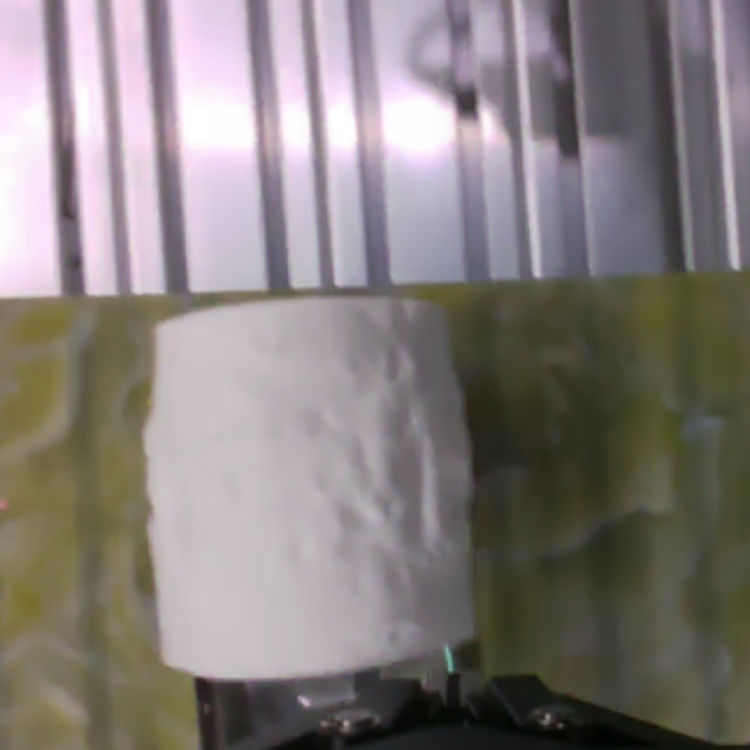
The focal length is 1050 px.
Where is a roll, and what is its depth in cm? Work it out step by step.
Position in the image: (309, 453)
Edge pixels: (300, 300), (318, 674)
Size in pixels = √((318 - 300)² + (674 - 300)²) = 374 px
Real size ≈ 10.8 cm
Depth = focal length × real size / size in pixels = 1050 × 10.8 / 374 = 30.3 cm
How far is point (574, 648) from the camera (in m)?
0.415
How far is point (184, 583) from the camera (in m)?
0.330
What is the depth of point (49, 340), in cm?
41.4
